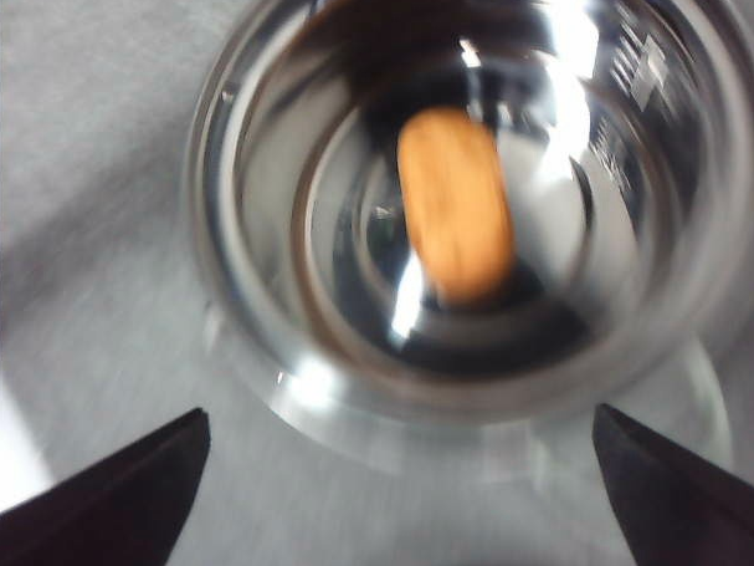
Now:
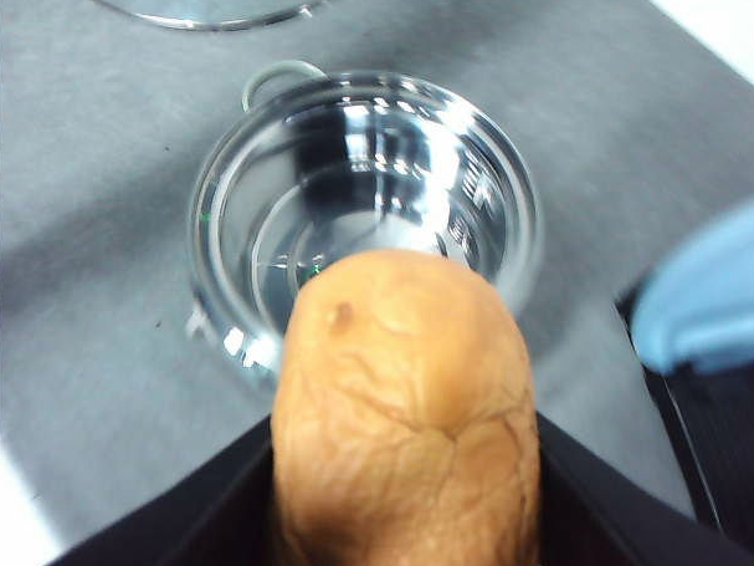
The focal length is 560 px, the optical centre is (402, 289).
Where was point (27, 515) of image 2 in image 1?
hidden
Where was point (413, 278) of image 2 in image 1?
moved
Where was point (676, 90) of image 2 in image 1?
out of view
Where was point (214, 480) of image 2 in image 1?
on the gripper
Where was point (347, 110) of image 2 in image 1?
out of view
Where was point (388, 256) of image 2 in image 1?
moved
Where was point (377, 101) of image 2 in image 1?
out of view
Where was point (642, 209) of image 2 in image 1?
out of view
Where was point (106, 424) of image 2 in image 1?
hidden
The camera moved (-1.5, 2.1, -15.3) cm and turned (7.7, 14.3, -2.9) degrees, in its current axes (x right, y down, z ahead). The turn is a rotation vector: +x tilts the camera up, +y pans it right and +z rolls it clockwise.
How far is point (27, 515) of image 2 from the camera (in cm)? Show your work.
In image 1: hidden, so can't triangulate
Depth by eye: about 43.4 cm
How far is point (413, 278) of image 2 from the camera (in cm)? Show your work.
In image 1: it moved, so can't triangulate
Depth by eye: about 10.5 cm
